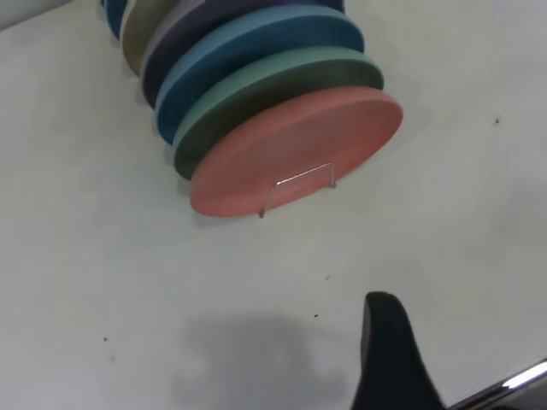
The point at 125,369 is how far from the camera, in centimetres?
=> Approximately 52.6cm.
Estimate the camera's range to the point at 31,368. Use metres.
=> Roughly 0.524m from the viewpoint.
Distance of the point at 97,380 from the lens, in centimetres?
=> 52.3cm from the camera.
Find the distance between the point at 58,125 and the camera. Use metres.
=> I'd say 0.568m.
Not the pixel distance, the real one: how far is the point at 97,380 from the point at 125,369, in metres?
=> It comes to 0.029m.
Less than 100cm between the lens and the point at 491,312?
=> yes
